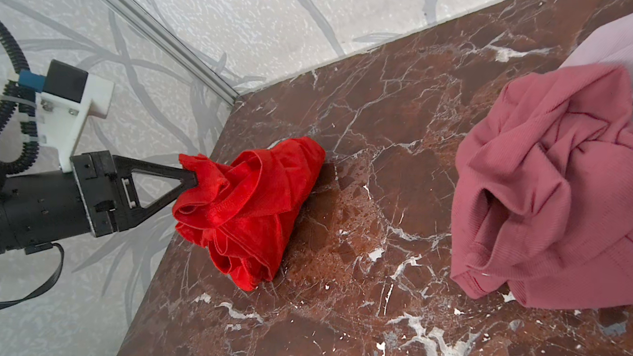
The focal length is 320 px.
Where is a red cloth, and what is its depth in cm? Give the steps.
Position in the image: (569, 225)
Endpoints: (554, 71), (578, 307)
Span in pixels = √((578 - 554)² + (307 - 71)²) = 237 px
True span ≈ 17.8 cm
Distance from the camera = focal length × true span / span in pixels = 320 × 17.8 / 237 = 24.0 cm
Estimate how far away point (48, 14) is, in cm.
61.3
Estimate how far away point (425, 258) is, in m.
0.355
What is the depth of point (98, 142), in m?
0.677
